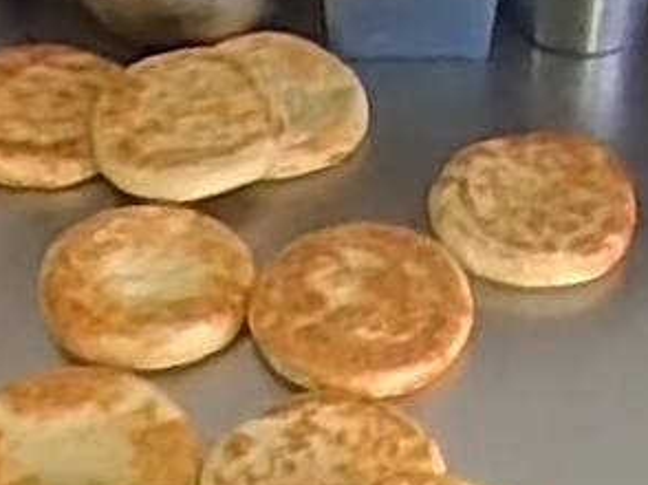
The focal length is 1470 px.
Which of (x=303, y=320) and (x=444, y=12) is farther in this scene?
(x=444, y=12)

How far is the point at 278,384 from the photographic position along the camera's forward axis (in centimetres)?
88.8

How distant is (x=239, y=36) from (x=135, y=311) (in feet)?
0.87

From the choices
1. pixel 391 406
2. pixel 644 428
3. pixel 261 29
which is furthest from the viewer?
pixel 261 29

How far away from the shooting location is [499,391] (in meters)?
0.97

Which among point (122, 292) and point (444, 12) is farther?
point (444, 12)

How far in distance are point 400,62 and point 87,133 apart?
241 mm

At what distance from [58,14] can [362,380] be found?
425mm

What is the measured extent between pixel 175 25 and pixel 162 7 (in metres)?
0.02

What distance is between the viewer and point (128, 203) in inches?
38.58

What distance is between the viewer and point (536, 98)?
1.13 metres

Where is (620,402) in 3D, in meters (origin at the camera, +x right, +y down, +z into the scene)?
(0.192, 0.103, 0.939)

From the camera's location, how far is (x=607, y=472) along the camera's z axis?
953 millimetres

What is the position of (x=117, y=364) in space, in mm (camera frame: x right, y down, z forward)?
(-122, 73, 884)

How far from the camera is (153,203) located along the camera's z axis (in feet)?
3.18

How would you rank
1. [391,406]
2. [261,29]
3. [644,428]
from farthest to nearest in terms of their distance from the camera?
[261,29] > [644,428] > [391,406]

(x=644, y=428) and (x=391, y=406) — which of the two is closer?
(x=391, y=406)

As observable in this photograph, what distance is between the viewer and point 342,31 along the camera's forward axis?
1.09 meters

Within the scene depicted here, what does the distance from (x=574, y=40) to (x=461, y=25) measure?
8.8 centimetres

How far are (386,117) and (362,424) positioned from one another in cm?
34.0

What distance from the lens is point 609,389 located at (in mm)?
941

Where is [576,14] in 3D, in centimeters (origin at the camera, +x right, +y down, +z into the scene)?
(18.9, -17.0, 110.7)

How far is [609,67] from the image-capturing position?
1124 millimetres
